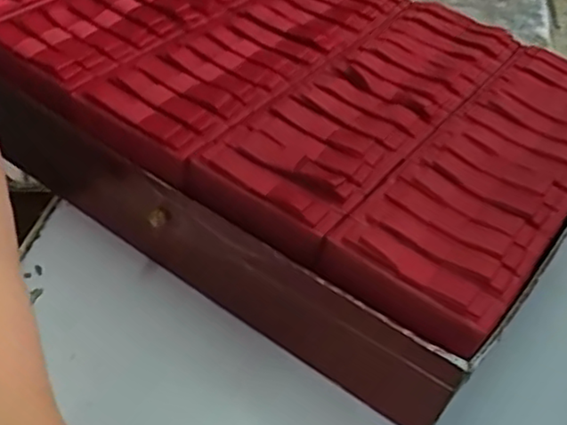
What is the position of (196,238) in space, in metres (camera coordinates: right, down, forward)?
(-0.052, 0.016, 0.397)

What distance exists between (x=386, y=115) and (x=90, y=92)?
0.597ft

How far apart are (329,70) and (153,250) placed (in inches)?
6.62

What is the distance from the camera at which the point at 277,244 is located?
361mm

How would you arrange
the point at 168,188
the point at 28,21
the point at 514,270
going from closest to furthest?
the point at 514,270
the point at 168,188
the point at 28,21

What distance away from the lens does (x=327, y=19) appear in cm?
51.4

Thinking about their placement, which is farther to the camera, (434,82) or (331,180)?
(434,82)

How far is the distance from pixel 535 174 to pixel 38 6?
1.116 ft

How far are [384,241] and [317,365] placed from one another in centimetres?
9.7

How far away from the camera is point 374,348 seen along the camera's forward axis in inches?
13.89

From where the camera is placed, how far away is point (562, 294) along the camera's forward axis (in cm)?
46.9

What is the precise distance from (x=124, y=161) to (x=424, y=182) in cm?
17.4

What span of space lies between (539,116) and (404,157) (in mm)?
96

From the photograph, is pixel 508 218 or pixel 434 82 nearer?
pixel 508 218

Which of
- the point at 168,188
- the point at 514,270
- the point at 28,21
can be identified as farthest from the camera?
the point at 28,21

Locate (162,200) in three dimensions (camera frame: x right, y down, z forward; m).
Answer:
(-0.072, -0.007, 0.394)

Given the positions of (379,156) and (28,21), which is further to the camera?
(28,21)

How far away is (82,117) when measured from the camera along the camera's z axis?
1.308 ft

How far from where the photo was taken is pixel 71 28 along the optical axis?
1.478ft

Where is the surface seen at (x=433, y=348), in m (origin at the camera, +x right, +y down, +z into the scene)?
(0.073, 0.067, 0.330)

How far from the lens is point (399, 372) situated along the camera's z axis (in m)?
0.351

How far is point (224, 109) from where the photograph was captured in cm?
40.6

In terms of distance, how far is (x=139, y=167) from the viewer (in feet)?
1.280
